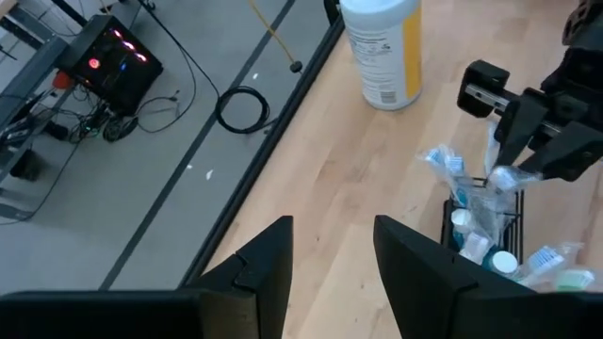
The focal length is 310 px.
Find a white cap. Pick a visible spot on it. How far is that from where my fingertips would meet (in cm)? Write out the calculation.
Where the fingertips would meet: at (332, 225), depth ≈ 11.0 cm
White cap: at (503, 259), depth ≈ 31.3 cm
Forward = object depth - fingertip depth = 31.3 - 11.0 = 20.3 cm
Right of the fingertips ≈ 19.7 cm
Down from the fingertips ≈ 7.1 cm
Total distance = √(forward² + right² + down²) = √(20.3² + 19.7² + 7.1²) = 29.2 cm
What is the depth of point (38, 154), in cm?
243.1
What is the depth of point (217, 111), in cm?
167.1
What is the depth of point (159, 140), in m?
2.00
